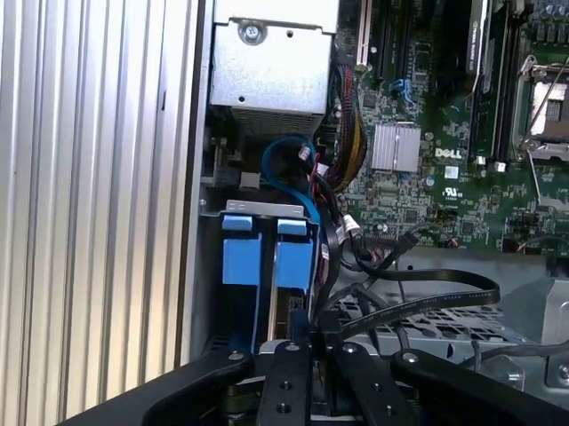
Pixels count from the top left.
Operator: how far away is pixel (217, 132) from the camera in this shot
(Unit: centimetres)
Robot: About 21.2 centimetres.
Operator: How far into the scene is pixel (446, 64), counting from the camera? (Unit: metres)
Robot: Estimated at 0.293 metres.
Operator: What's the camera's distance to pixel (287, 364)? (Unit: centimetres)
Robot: That's 10.3 centimetres.
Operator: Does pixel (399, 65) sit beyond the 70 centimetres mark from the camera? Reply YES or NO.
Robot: NO
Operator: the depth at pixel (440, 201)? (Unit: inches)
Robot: 13.4 inches from the camera.
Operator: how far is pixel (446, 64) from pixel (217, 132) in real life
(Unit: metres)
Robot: 0.210 metres
